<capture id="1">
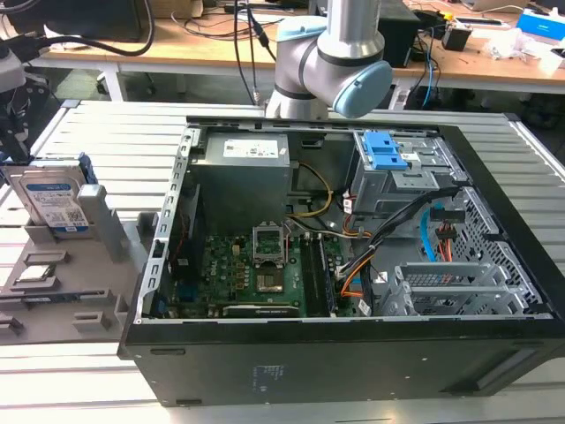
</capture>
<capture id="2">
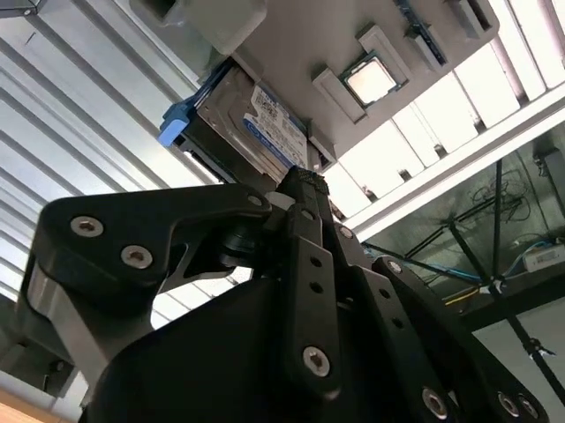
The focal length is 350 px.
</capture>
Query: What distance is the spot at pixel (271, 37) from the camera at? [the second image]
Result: About 28.0 cm.
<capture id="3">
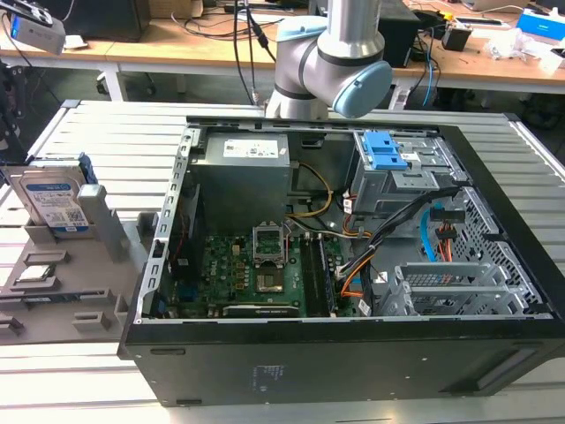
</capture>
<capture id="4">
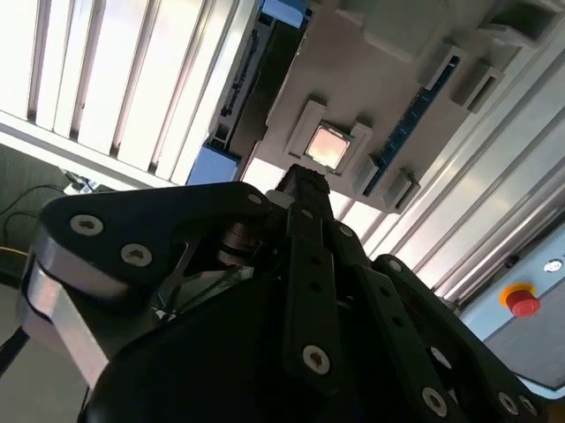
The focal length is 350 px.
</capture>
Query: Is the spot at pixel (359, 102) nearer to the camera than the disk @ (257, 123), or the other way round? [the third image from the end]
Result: The disk @ (257, 123), it seems.
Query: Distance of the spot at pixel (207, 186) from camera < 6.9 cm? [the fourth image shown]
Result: no
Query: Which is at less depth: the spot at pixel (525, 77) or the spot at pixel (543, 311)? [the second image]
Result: The nearer one is the spot at pixel (525, 77).
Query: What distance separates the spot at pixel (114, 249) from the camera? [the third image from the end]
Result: Around 7.1 cm.
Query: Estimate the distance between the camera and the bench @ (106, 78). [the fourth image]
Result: Estimated at 31.3 cm.
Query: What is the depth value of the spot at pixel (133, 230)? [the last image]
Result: It's about 7.8 cm away.
